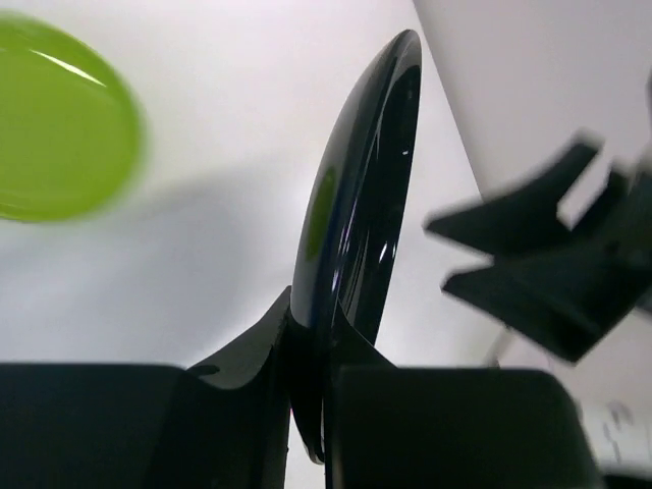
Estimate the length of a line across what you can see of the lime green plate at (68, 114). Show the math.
True size ≈ 13.9 cm
Edges: (70, 37), (70, 216)
Size in the image = 216 − 37 = 179 px
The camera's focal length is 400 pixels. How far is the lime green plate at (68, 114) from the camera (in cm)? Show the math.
Distance = focal length × true size ÷ size in the image = 400 × 13.9 ÷ 179 = 31.1 cm
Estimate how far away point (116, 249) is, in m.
0.319
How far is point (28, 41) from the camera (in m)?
0.289
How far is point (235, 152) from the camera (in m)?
0.409
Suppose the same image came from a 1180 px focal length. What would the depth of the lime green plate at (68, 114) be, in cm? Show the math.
Distance = focal length × true size ÷ size in the image = 1180 × 13.9 ÷ 179 = 91.6 cm
